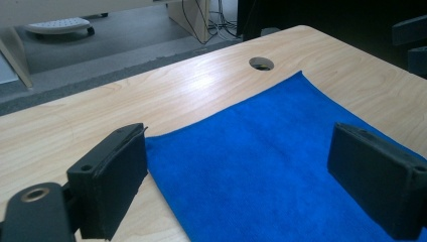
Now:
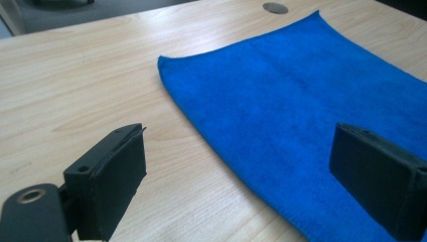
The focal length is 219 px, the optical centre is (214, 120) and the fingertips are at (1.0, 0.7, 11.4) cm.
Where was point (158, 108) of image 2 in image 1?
[142, 195]
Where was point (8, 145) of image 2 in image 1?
out of view
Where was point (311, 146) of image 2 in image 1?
[291, 235]
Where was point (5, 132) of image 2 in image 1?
out of view
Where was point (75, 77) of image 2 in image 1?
[63, 160]
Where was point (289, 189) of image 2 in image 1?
out of view
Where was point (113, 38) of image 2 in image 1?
[102, 111]
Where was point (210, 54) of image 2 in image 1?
[195, 126]
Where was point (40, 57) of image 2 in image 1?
[31, 138]
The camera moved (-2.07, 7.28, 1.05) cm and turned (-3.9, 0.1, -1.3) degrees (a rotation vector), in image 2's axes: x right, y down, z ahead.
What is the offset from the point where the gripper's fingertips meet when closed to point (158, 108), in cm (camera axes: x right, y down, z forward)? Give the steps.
In image 1: (142, 195)
Lens distortion: small
Corrected for the turn = (142, 195) rotated by (3.9, -0.1, 1.3) degrees = (142, 177)
Shift in y = 177 - 108 = 69 px
Pixels from centre = 177 - 120 = 57 px
Depth = (focal length · move down - pixels from centre · move ahead) / shift = (219 · 7.28 - 57 · 1.05) / 69 = (1594.32 - 59.85) / 69 = 1534.47 / 69 = 22.2 cm
Right of the camera = (x - centre x) · depth / focal length = (158 - 214) · 22.2 / 219 = -5.7 cm
Down from the camera = (y - centre y) · depth / focal length = (108 - 120) · 22.2 / 219 = -1.2 cm
From the fingertips = (right, down, depth) - fingertips = (-5.7, -1.2, 22.2) - (1.0, 0.7, 11.4) = (-6.7, -1.9, 10.8) cm
Between the fingers? no
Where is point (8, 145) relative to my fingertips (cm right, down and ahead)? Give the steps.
In image 1: out of view, so can't triangulate
Estimated depth ≈ 18.1 cm
Right of the camera = (x - centre x) · depth / focal length = (8 - 214) · 18.1 / 219 = -17.0 cm
Down from the camera = (y - centre y) · depth / focal length = (145 - 120) · 18.1 / 219 = 2.1 cm
From the fingertips = (right, down, depth) - fingertips = (-17.0, 2.1, 18.1) - (1.0, 0.7, 11.4) = (-18.0, 1.4, 6.7) cm
Between the fingers? no
